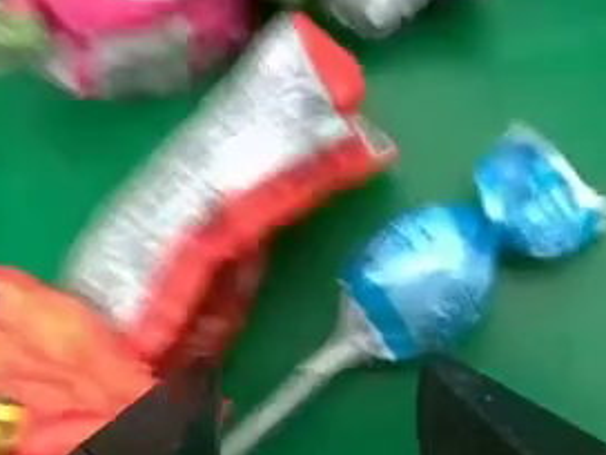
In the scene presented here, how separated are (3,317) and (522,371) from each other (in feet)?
0.280

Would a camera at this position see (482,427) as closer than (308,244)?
Yes

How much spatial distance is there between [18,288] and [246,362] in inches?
1.60

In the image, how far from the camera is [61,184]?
14.3 centimetres

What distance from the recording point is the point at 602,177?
0.126 metres

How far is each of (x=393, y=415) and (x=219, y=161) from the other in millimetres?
51

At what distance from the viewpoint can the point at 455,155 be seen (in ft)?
0.430

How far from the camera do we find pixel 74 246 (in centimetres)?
13.9

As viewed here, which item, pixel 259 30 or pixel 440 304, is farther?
pixel 259 30

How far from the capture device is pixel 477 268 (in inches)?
4.36

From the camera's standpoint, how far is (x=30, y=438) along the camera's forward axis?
0.108 meters

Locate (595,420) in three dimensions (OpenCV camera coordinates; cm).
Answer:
(4.6, 3.0, 11.5)

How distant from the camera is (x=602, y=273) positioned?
0.121 m

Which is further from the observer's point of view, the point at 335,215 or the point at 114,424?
the point at 335,215

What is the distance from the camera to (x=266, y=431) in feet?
0.402

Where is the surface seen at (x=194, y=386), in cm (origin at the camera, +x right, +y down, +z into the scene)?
(-1.4, 2.0, 9.1)

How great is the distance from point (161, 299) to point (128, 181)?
1.63 inches

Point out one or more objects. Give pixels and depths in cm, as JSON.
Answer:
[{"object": "blue foil lollipop", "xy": [424, 282], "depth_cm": 11.0}]
